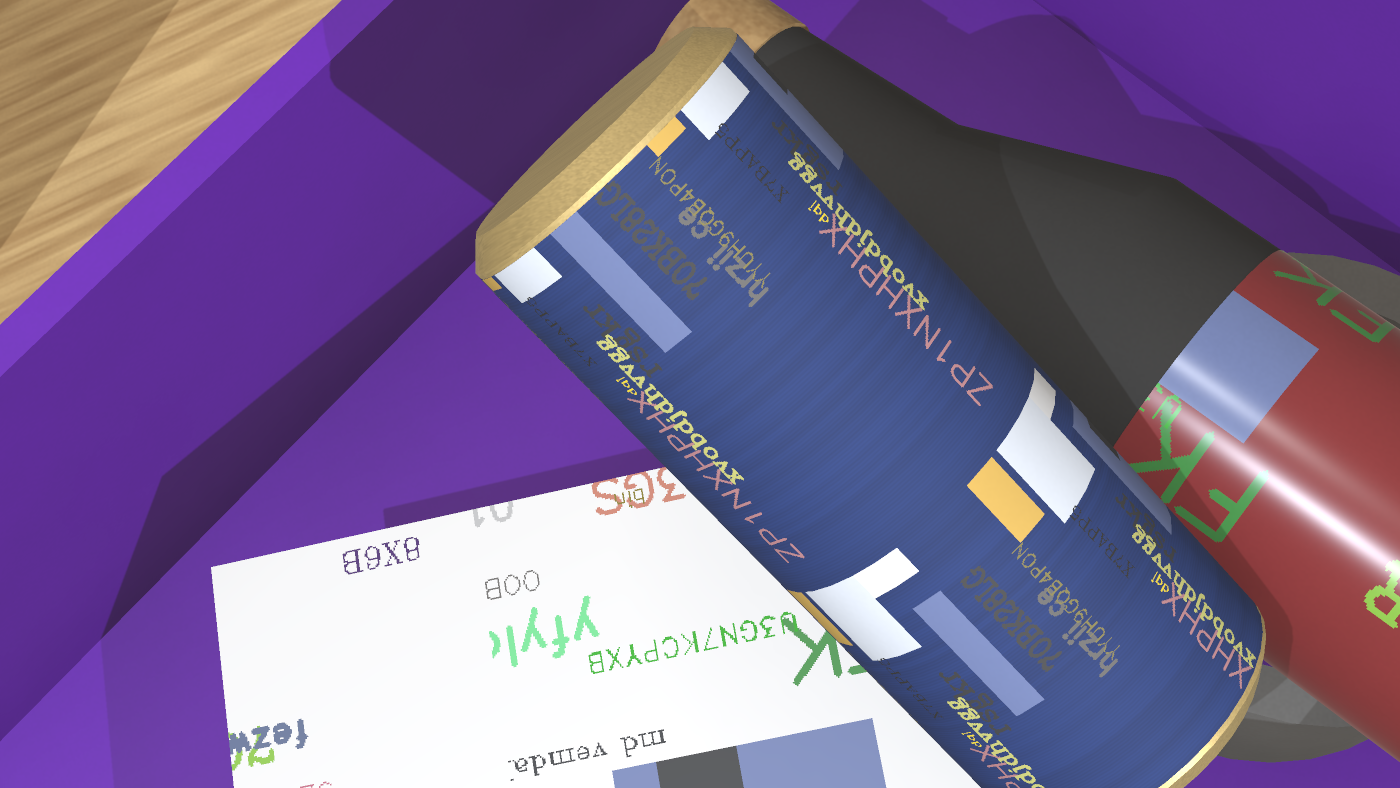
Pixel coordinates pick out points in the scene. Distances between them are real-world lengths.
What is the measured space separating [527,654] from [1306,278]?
15.1 centimetres

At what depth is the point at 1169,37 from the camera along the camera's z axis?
440 mm

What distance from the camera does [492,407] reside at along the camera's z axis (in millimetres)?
441

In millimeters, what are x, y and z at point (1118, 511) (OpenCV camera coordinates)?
(63, 18, 299)

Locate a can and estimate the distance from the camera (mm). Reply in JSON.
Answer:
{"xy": [871, 430], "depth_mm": 283}

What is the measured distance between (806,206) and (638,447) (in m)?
0.16

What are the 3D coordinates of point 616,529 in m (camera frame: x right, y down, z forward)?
(-0.015, 0.025, 0.359)

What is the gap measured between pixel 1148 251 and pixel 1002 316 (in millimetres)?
27

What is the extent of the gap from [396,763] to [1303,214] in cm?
24.0

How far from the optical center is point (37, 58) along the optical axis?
1.552 ft

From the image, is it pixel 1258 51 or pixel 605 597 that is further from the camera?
pixel 1258 51

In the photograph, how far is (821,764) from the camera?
0.34m

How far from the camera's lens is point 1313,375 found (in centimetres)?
32.3

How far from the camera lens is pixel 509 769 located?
1.149 ft

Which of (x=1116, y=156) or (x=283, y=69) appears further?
(x=1116, y=156)

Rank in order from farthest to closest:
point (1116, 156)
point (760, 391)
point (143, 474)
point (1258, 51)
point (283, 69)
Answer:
point (1116, 156)
point (1258, 51)
point (143, 474)
point (283, 69)
point (760, 391)

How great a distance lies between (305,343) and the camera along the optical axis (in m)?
0.41

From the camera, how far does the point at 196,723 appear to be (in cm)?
42.0
